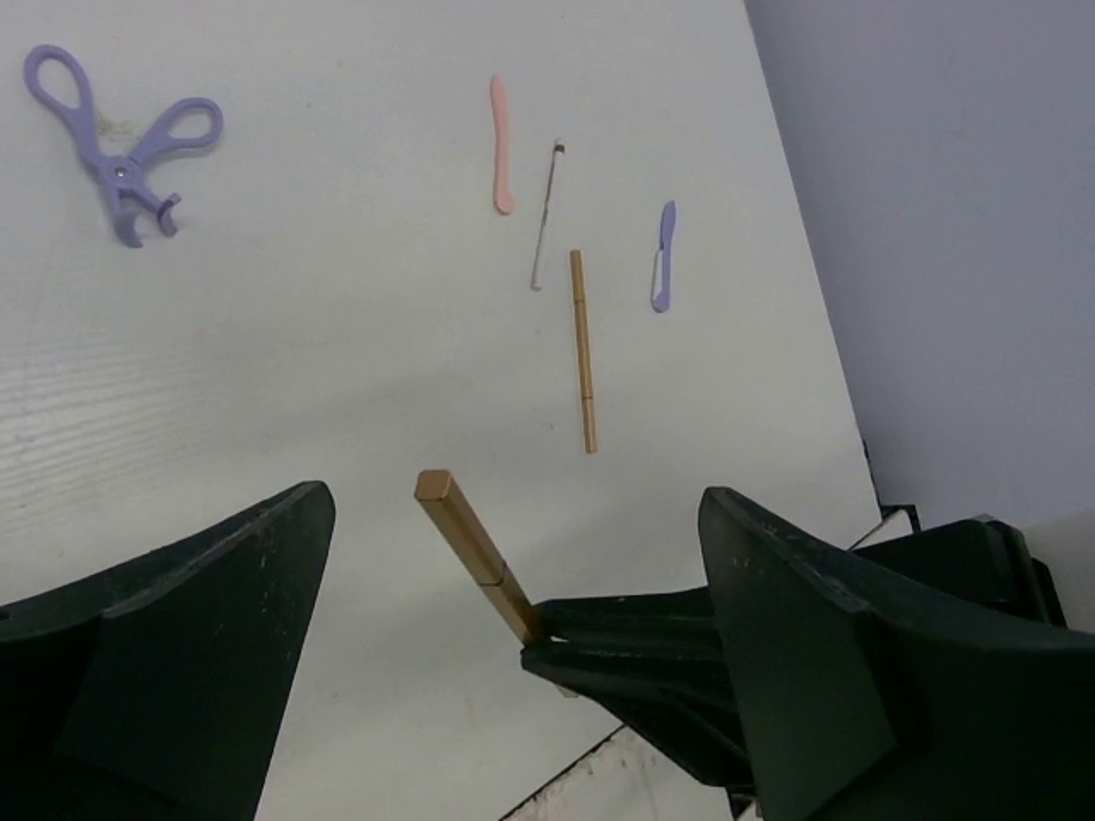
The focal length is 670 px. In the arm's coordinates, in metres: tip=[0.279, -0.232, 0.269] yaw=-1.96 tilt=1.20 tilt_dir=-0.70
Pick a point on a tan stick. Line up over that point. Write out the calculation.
Tan stick: at (479, 556)
Where the gripper would land: (236, 531)
Offset right in the image ≈ -0.014 m, after correcting for the viewing angle (in raw pixels, the point is right of the landing spot)
Offset up in the image ≈ -0.013 m
Image right, in the arm's axes = (cos(yaw), sin(yaw)) = (cos(-1.96), sin(-1.96)) = (-0.379, -0.925)
Image up, in the arm's axes = (-sin(yaw), cos(yaw)) = (0.925, -0.379)
Move = offset right * image right + offset up * image up = -0.014 * (-0.379, -0.925) + (-0.013) * (0.925, -0.379) = (-0.007, 0.018) m
Target = tip + move = (0.279, -0.232) + (-0.007, 0.018) = (0.272, -0.214) m
Length of the move = sqrt((-0.007)^2 + 0.018^2) = 0.019 m
Already lined up (within 0.02 m)? 0.019 < 0.02, so yes
